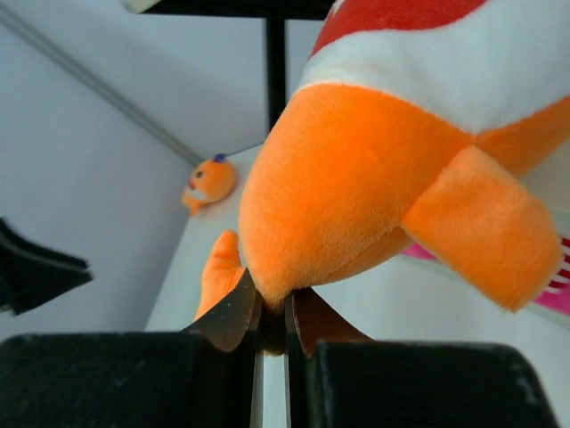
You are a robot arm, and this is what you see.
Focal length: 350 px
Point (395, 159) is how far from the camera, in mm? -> 106 mm
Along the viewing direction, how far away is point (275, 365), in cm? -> 10.1 cm
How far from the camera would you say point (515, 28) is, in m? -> 0.102 m
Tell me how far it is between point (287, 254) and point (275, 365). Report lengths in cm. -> 3.2 cm
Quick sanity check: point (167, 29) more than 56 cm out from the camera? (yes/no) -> yes
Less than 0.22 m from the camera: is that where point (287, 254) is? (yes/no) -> yes
